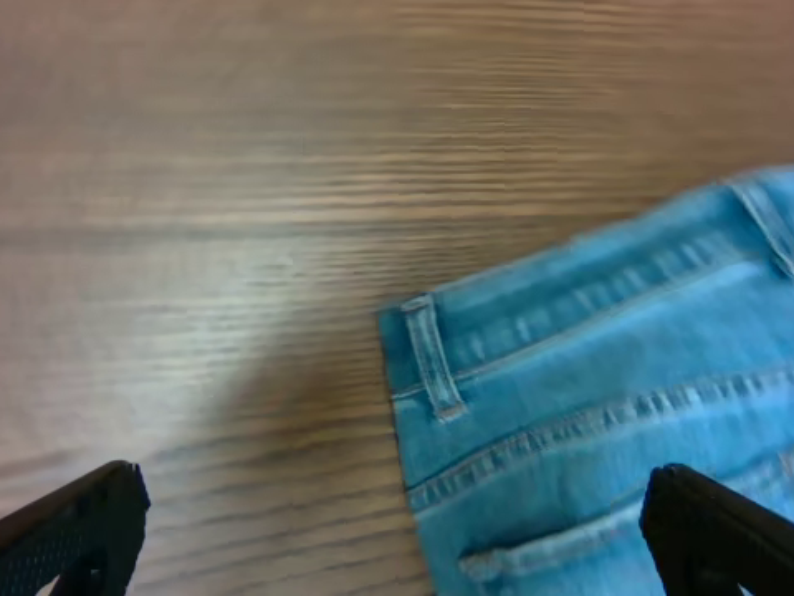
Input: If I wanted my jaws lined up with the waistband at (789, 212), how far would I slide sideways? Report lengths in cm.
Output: 17.5 centimetres to the right or so.
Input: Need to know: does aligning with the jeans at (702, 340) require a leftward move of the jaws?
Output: nope
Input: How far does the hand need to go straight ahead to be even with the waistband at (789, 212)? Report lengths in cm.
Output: About 16.0 centimetres along the axis.
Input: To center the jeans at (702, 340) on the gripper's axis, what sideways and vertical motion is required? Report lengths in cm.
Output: You'd move 11.8 centimetres to the right and 2.9 centimetres down.
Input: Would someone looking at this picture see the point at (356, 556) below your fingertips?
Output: Yep.
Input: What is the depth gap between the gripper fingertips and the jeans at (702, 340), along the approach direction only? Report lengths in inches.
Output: Something like 4.3 inches.
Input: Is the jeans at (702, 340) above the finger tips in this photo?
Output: Yep.
